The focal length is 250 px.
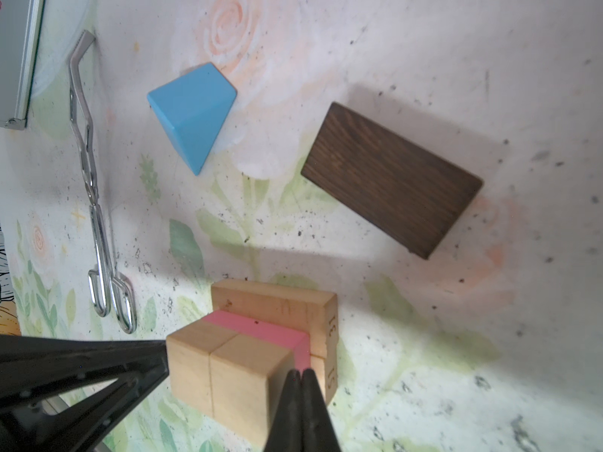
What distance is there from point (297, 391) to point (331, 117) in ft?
0.302

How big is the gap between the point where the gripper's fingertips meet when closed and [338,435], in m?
0.068

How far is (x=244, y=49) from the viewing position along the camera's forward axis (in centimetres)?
13.6

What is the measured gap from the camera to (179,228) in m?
0.180

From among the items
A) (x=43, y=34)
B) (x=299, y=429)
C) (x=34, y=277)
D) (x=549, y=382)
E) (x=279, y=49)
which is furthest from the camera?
(x=34, y=277)

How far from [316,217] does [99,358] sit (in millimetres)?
109

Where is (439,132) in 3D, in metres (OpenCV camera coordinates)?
(0.051, -0.032, 0.096)

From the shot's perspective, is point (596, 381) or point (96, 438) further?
point (96, 438)

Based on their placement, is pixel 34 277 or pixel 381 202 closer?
pixel 381 202

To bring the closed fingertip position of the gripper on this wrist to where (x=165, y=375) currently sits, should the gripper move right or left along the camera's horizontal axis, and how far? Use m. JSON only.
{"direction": "left", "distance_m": 0.065}

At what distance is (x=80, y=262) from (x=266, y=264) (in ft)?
0.845

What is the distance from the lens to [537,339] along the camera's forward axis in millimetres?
87

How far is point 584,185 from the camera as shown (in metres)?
0.078

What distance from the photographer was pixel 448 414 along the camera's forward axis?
103mm

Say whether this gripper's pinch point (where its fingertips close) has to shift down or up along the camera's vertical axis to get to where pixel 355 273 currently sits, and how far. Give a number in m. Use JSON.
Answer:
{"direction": "up", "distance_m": 0.034}

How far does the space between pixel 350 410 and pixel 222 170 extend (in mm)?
142

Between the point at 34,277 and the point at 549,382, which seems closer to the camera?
the point at 549,382

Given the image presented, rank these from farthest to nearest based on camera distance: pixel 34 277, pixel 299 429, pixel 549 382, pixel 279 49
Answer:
pixel 34 277, pixel 279 49, pixel 549 382, pixel 299 429

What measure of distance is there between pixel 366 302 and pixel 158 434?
0.837 feet

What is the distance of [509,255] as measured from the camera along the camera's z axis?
0.089 meters

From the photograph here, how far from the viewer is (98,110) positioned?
0.709ft

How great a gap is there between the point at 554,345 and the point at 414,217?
6.2 centimetres

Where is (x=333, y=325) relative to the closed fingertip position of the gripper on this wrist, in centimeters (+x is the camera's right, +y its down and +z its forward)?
(1.7, -1.1, 2.7)

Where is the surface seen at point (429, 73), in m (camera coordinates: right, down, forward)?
(0.047, -0.052, 0.096)

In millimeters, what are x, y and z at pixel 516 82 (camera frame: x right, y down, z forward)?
(69, -43, 84)

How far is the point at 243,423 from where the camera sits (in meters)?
0.094

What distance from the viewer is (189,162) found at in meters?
0.151
